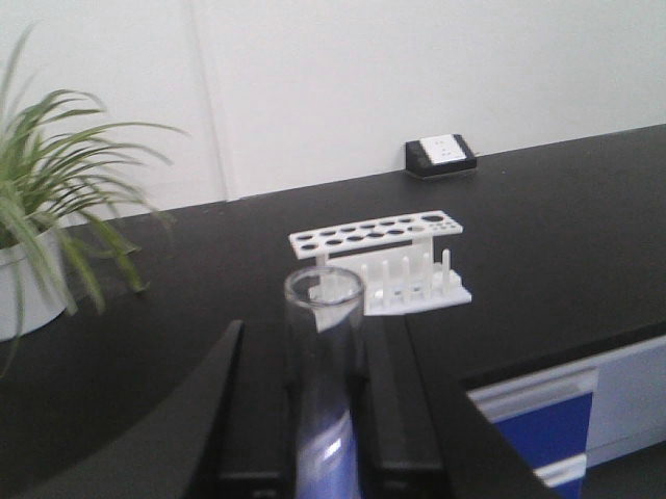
> Please report the distance between the lens and the point at <113, 71>.
(A) 68.3 centimetres
(B) 102.2 centimetres
(B)
> How far from the camera would you say the point at <611, 46> is?
(A) 136.3 centimetres
(B) 95.7 centimetres
(A)
> Which one is closer up, the point at <110, 50> or the point at <222, 175>?
(A) the point at <222, 175>
(B) the point at <110, 50>
(B)
> Which is closer to the camera if you compare the point at <213, 95> and the point at <215, 349>?
(A) the point at <215, 349>
(B) the point at <213, 95>
(A)
> what is distance of the point at <629, 109> to the camera
(A) 145.5 centimetres
(B) 285.5 centimetres
(A)
> How far do you reckon the point at <629, 109> is from the point at <611, 46>?
(A) 20.0 centimetres
(B) 10.9 centimetres
(A)
> Could you work out the distance between the point at <113, 71> and the point at <222, 175>?
(A) 18.4 centimetres
(B) 7.0 centimetres
(C) 11.3 centimetres
(D) 30.0 centimetres
(D)
